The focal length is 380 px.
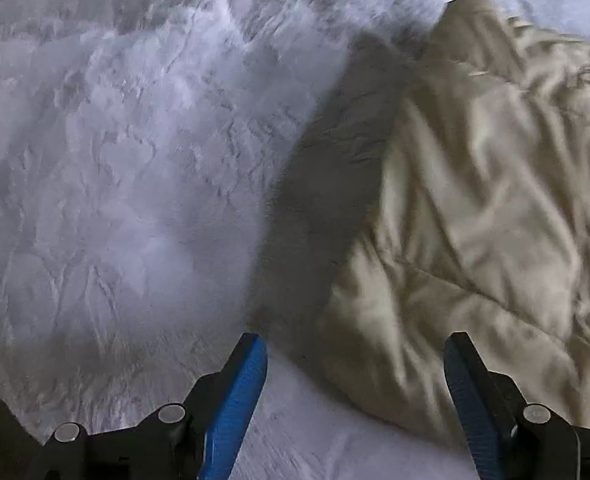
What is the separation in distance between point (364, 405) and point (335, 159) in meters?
0.14

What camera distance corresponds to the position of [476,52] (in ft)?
0.64

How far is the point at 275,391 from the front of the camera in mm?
183

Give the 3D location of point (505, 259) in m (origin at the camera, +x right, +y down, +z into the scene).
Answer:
(0.102, 0.010, 0.164)

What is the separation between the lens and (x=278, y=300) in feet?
0.65

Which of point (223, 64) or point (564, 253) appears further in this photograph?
point (223, 64)

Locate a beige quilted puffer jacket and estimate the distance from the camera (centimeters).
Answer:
(564, 229), 16.5 centimeters

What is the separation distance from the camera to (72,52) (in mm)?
263

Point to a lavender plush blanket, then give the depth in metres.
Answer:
(107, 131), 0.229 metres

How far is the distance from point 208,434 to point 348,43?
0.25 metres

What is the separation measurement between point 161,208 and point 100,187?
0.05m

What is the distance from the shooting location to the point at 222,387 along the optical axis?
0.287 ft

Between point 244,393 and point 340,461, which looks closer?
point 244,393

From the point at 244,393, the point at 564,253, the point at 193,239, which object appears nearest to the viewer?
the point at 244,393

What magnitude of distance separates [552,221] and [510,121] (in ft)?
0.20

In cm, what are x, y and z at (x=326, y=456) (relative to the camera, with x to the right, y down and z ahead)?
(1.3, 11.0, 17.0)

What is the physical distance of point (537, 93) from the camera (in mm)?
178

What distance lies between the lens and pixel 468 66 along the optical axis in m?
0.19

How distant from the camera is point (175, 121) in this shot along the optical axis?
0.737 ft
